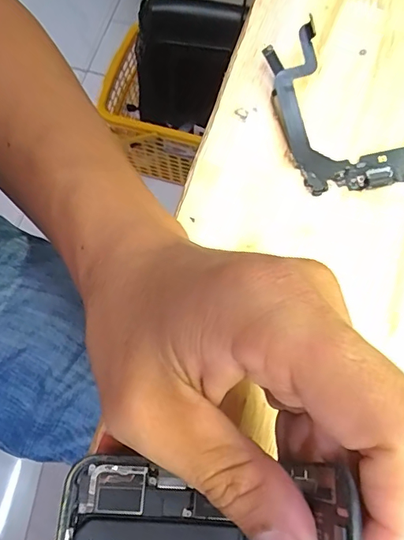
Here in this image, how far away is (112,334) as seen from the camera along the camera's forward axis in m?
0.134

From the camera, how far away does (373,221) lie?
0.228m

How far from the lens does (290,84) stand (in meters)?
0.238

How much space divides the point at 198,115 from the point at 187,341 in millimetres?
826

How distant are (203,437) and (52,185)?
11.8cm

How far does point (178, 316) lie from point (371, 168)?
152mm

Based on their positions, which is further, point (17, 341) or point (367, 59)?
point (17, 341)

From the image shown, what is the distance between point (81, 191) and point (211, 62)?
72.0 centimetres

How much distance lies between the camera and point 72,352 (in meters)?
0.320

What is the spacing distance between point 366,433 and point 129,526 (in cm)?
10.7

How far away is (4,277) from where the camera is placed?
0.347 meters

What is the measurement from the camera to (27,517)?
1.463 feet

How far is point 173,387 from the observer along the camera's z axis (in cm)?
12.1

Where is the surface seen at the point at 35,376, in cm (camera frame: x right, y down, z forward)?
(-12.2, 7.9, 33.2)

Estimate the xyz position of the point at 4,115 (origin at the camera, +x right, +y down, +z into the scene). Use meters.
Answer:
(-0.087, -0.067, 0.213)

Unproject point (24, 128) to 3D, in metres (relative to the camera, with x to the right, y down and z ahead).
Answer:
(-0.076, -0.060, 0.205)

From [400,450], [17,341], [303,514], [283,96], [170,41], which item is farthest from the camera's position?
[170,41]

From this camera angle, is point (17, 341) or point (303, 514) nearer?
point (303, 514)

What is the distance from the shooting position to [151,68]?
869 millimetres

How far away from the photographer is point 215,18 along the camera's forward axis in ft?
2.625

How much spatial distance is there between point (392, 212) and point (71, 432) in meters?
0.262

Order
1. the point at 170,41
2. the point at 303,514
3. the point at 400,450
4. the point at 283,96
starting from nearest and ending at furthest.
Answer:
the point at 400,450 < the point at 303,514 < the point at 283,96 < the point at 170,41

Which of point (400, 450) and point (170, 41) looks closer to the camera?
point (400, 450)
